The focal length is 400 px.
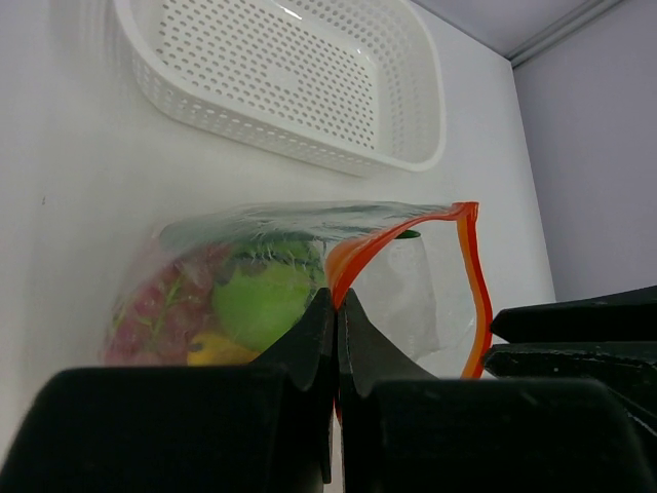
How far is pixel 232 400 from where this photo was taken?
33 millimetres

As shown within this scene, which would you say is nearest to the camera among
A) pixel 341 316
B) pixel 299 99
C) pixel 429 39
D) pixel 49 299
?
pixel 341 316

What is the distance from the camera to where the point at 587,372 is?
150 mm

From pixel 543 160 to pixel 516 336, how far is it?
0.709 metres

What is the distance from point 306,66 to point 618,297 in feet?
1.383

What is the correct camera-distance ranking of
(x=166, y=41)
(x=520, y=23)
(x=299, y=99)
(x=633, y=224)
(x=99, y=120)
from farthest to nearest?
(x=520, y=23)
(x=633, y=224)
(x=299, y=99)
(x=166, y=41)
(x=99, y=120)

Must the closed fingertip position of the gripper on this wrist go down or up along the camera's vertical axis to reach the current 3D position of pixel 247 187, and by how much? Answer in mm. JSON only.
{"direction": "up", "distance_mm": 79}

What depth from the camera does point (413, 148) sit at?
0.488 m

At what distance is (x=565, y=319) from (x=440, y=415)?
178mm

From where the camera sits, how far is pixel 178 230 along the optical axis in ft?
1.141

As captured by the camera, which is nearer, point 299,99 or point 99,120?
point 99,120

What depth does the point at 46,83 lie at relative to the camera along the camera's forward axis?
0.319 metres

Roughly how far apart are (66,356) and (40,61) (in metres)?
0.236

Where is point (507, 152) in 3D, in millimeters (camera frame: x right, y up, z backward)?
(318, 173, -730)

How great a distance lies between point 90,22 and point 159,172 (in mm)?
145

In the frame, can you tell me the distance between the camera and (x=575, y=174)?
0.737 m

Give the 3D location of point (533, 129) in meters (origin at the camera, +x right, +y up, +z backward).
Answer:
(0.404, 0.238, -0.806)

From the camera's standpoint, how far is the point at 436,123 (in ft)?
1.571

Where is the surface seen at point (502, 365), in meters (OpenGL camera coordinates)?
(0.071, -0.049, -0.167)

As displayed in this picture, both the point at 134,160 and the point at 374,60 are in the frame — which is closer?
the point at 134,160

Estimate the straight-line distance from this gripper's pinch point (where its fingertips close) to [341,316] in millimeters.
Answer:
35

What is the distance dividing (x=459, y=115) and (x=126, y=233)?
0.546 m

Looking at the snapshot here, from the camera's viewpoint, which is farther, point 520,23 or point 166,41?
point 520,23

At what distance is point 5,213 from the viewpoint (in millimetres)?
285

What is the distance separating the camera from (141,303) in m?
0.296

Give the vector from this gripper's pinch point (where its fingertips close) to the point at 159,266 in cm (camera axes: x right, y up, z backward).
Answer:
(-14.2, 0.4, -17.4)

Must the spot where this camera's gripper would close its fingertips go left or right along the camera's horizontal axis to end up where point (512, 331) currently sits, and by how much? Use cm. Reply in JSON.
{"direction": "right", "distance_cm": 8.5}
